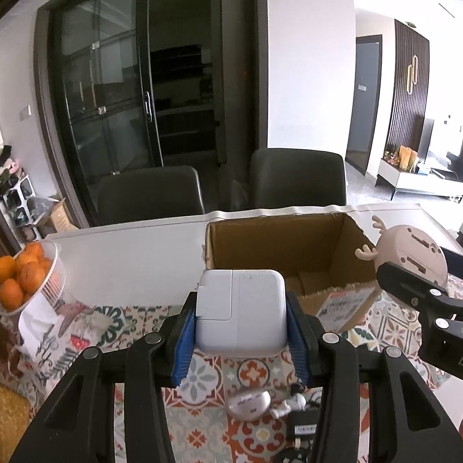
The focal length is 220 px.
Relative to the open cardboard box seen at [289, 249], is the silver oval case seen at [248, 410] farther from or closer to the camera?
closer

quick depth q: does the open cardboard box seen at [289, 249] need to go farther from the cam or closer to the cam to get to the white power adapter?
closer

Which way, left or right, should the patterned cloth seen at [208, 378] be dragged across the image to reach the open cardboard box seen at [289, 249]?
right

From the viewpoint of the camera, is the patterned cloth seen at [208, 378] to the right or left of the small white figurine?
left

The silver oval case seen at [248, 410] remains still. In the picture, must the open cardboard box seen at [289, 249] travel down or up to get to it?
down

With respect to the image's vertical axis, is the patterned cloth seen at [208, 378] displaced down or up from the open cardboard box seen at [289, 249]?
down

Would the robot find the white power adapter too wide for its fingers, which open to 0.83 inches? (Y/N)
Y

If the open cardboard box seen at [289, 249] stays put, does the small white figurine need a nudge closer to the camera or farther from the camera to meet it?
farther

